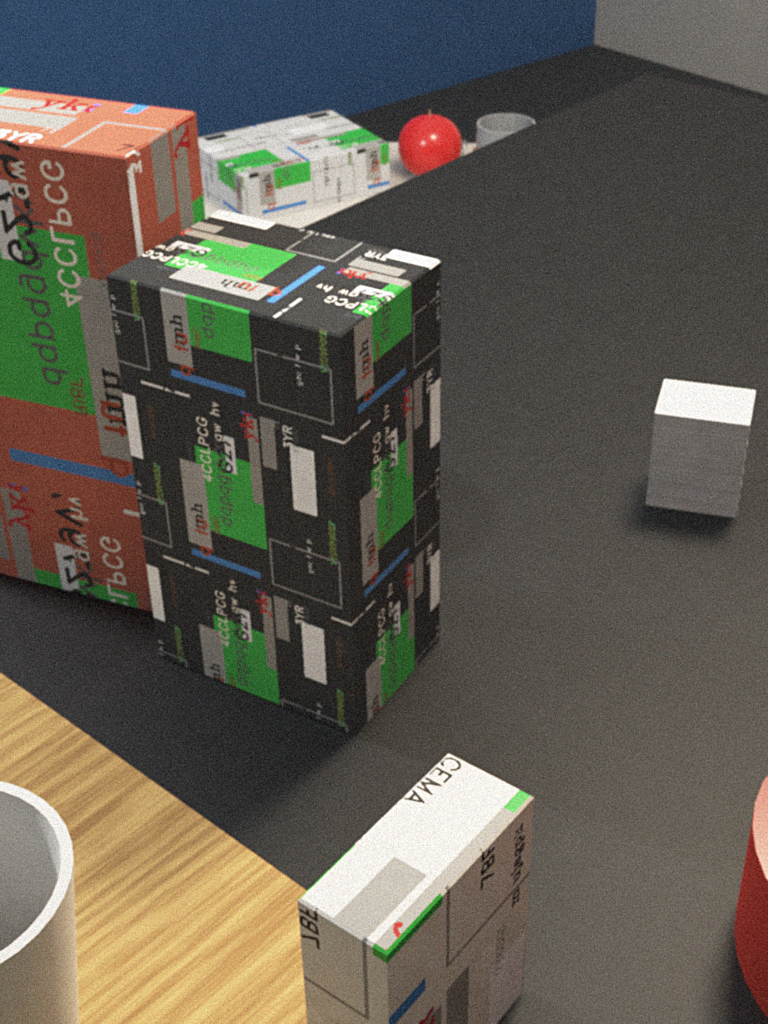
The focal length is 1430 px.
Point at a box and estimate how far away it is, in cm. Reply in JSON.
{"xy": [286, 458], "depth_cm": 48.7}
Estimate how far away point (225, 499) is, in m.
0.51
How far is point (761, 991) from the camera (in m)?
0.44
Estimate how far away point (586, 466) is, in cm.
69.7
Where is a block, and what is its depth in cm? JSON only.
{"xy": [699, 447], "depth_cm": 64.4}
